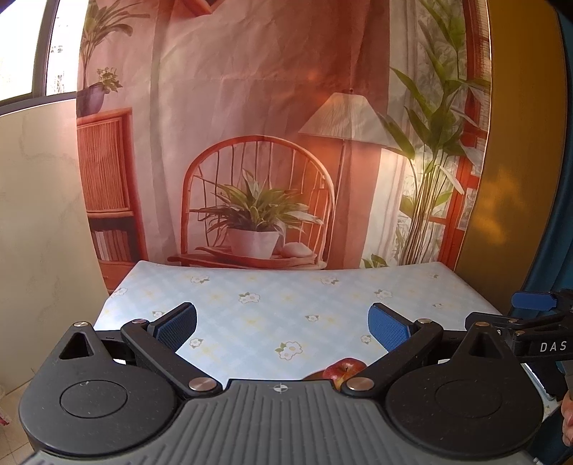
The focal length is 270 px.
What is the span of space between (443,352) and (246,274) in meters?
0.58

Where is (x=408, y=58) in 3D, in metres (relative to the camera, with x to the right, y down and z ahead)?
(0.336, -0.486, 0.522)

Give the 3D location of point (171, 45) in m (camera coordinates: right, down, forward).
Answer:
(-0.266, -0.482, 0.484)

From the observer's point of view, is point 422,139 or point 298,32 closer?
point 298,32

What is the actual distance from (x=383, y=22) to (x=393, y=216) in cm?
55.9

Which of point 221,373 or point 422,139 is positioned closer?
point 221,373

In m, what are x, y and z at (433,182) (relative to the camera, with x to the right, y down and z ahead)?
(0.456, -0.178, 0.690)

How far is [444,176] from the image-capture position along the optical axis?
0.68m

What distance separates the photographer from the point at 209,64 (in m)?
0.52

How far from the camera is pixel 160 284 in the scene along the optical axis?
573 mm

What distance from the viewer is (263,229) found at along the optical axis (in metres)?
0.72

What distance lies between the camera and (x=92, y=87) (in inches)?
19.47

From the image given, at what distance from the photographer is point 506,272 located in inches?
27.55

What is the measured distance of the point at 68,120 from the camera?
62.5cm

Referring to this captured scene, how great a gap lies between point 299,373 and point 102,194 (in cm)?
68.3

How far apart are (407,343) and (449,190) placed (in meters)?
0.81

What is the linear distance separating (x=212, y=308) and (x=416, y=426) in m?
0.51

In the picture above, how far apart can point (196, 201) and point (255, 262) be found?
236 mm

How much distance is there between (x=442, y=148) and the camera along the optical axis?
644mm

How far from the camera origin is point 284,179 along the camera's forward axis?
0.66 m

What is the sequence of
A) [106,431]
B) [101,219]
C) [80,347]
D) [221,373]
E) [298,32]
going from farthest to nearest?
[101,219]
[298,32]
[221,373]
[80,347]
[106,431]

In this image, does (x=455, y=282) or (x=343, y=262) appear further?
(x=343, y=262)

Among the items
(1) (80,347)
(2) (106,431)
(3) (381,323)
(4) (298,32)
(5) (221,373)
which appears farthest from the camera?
(4) (298,32)
